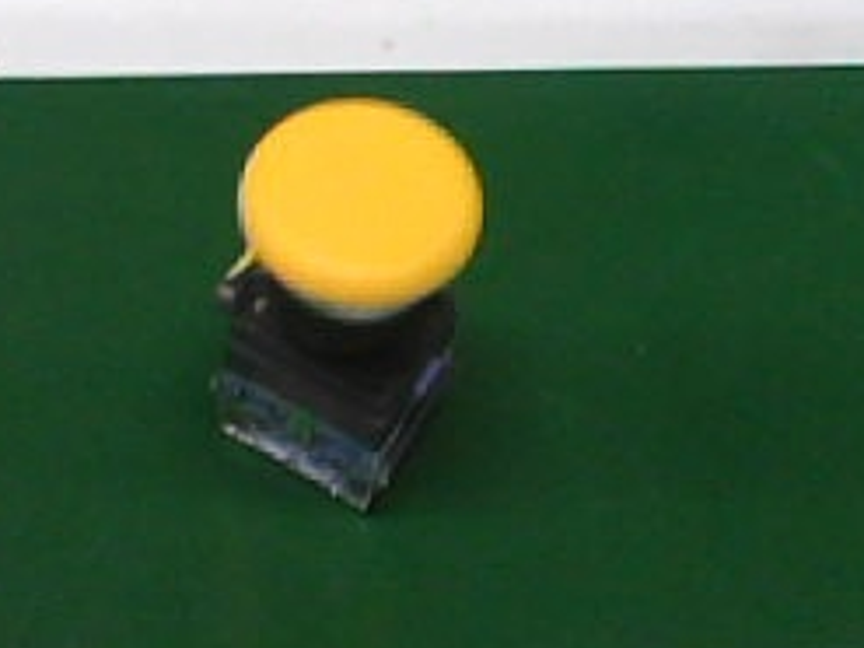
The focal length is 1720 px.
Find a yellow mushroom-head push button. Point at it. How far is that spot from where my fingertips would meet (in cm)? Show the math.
Where the fingertips would meet: pixel (395, 563), depth ≈ 11.6 cm
Yellow mushroom-head push button: pixel (355, 197), depth ≈ 27.4 cm
Ahead = object depth - fingertip depth = 27.4 - 11.6 = 15.8 cm
Right of the fingertips ≈ -0.7 cm
Down from the fingertips ≈ -1.3 cm
Straight-line distance = √(ahead² + right² + down²) = √(15.8² + (-0.7)² + (-1.3)²) = 15.9 cm
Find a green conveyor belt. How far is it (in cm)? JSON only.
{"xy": [683, 509], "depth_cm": 32.3}
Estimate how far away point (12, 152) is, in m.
0.356
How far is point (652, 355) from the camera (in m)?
0.344
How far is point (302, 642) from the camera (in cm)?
29.9
